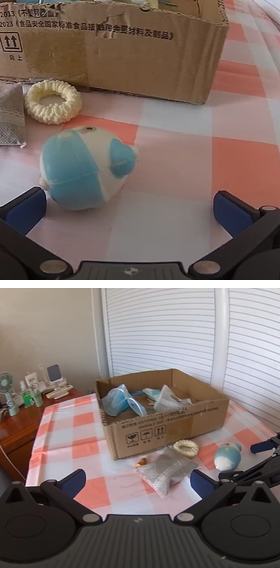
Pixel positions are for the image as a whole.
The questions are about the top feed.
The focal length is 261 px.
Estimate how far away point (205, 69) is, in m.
0.175
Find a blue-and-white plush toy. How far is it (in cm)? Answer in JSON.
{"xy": [84, 168], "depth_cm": 11.9}
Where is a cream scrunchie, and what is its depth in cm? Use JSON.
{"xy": [54, 100], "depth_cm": 19.3}
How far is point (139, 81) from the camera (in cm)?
19.5
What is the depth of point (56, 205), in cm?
14.4
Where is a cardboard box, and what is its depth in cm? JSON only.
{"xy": [105, 56], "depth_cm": 18.3}
